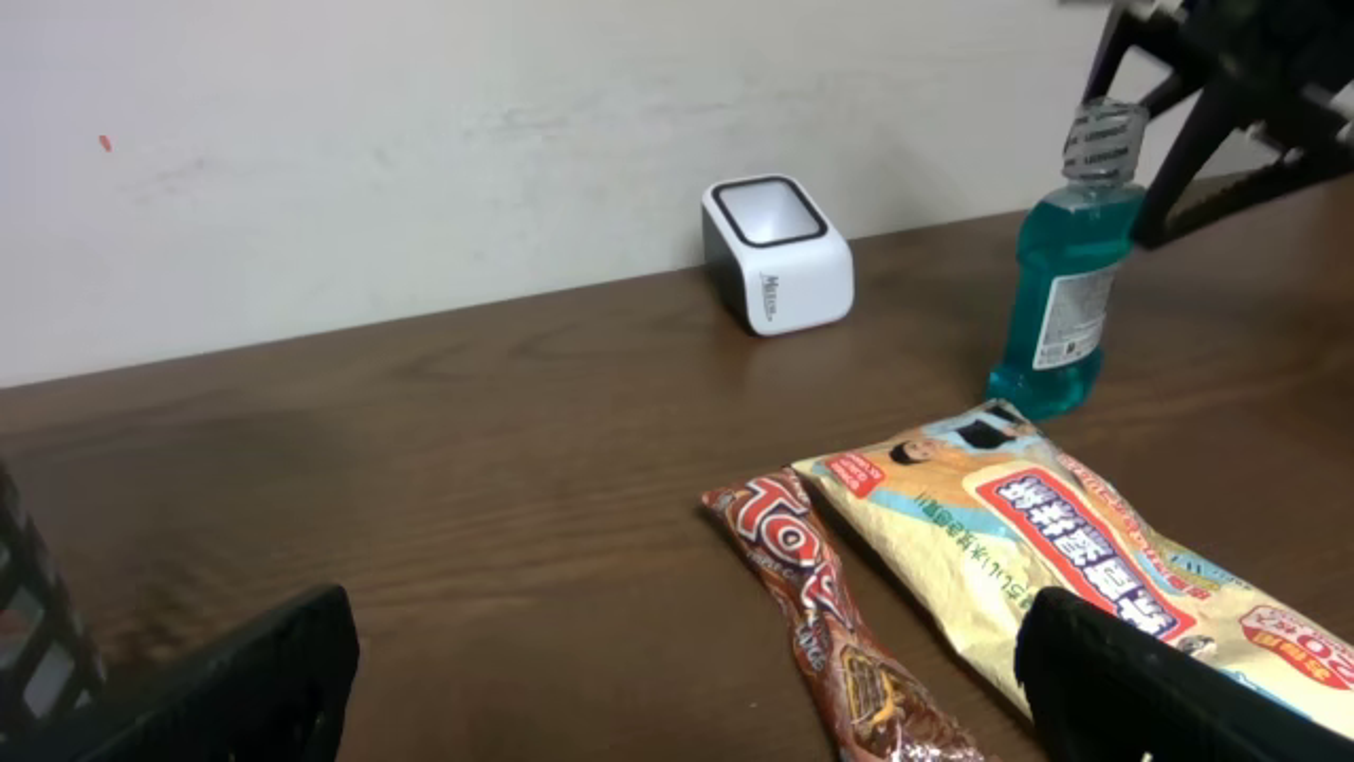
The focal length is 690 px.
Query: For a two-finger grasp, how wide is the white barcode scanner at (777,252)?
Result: 11 centimeters
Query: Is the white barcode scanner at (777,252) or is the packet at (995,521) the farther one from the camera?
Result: the white barcode scanner
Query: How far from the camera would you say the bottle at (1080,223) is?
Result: 35 centimeters
